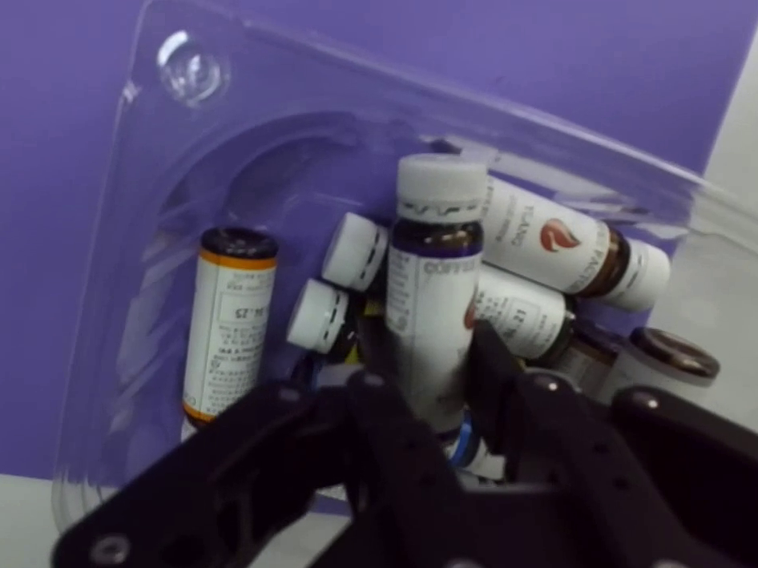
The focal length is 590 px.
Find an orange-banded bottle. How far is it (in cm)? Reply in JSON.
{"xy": [231, 328], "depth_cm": 17.7}
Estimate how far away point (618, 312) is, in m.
0.196
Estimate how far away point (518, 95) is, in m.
0.181
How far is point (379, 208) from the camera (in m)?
0.190
